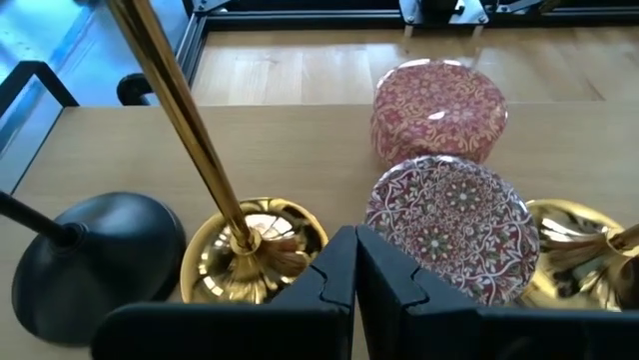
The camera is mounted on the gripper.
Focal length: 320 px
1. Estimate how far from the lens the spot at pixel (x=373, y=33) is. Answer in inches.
20in
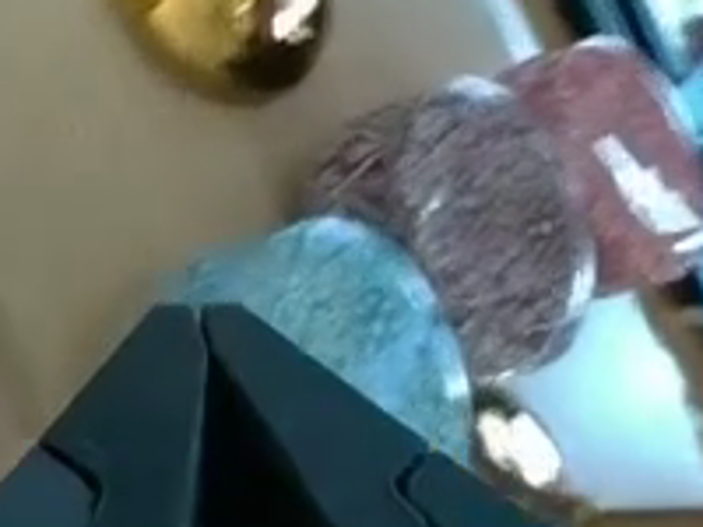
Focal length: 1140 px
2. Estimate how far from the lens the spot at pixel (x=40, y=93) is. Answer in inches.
8in
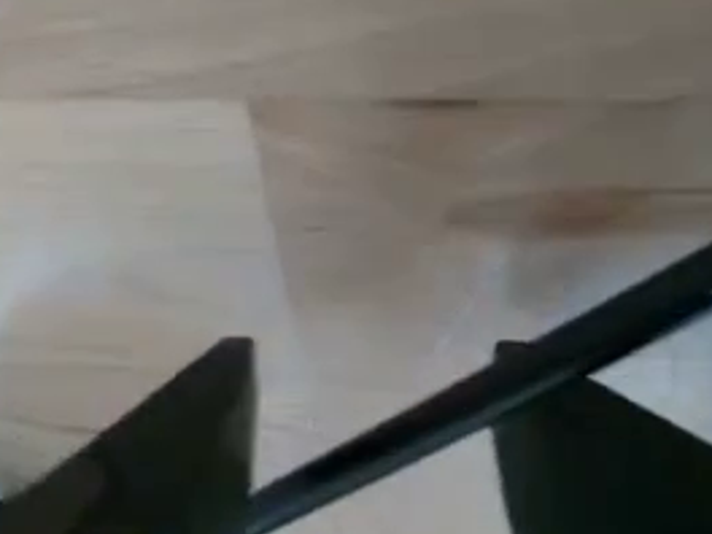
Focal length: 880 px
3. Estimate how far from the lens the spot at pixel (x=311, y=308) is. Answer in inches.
5in
